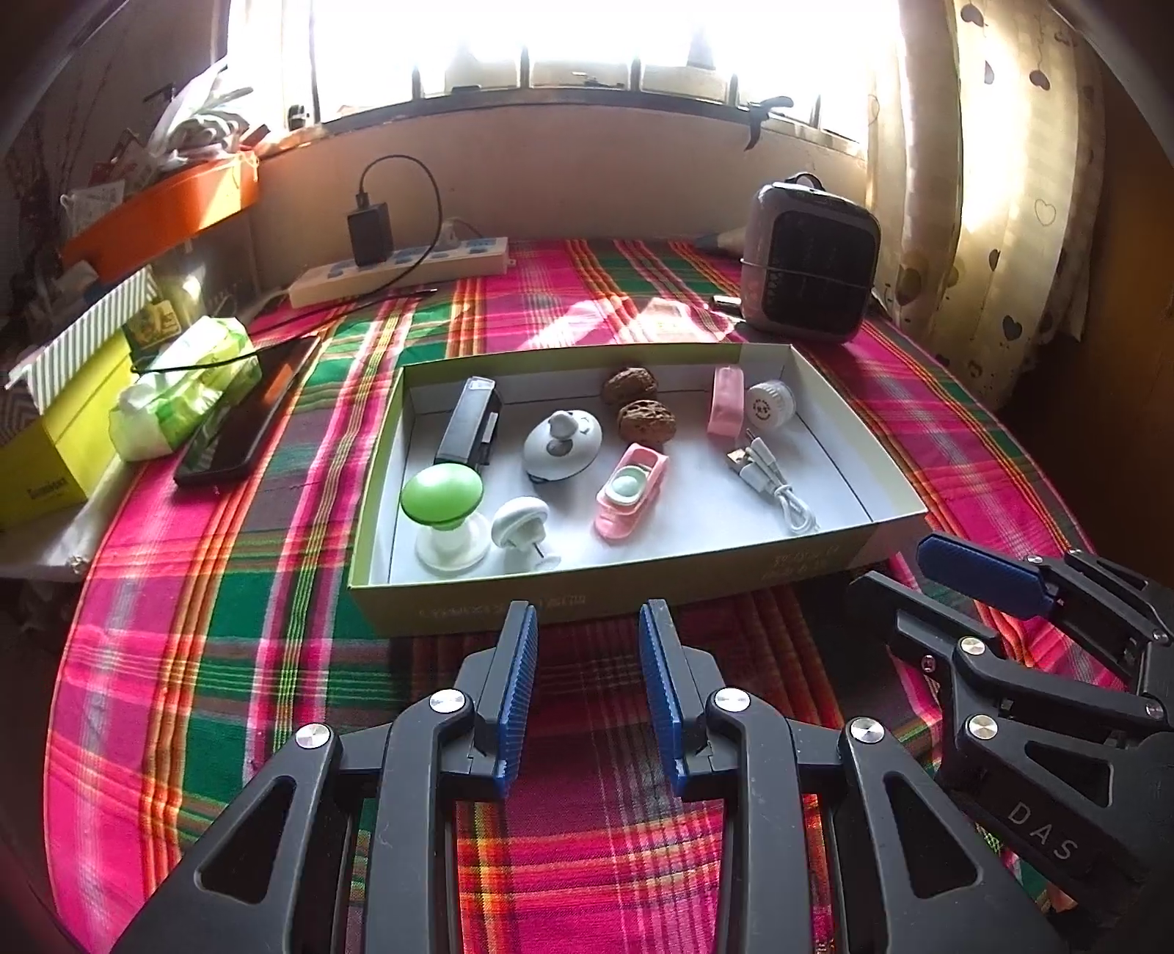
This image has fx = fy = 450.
[request] Along the camera axes (x right, y down, z forward), how far is the white round gadget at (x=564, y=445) from the camera in each direction? Give signed values in millimetres.
[reply] (-10, -24, 205)
[request] Give three numbers, x, y, z, in millimetres: the position of the power strip relative to the camera, with axes x right, y down, z forward.
[reply] (-110, -247, 406)
[request] What would the coordinates of the phone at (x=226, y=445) be in the camera's reference frame (x right, y down, z forward), in millimetres?
[reply] (-242, -36, 232)
[request] What translation vector, in millimetres, points from the camera to the pink clip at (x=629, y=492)? Axes: x right, y down, z forward.
[reply] (18, -3, 184)
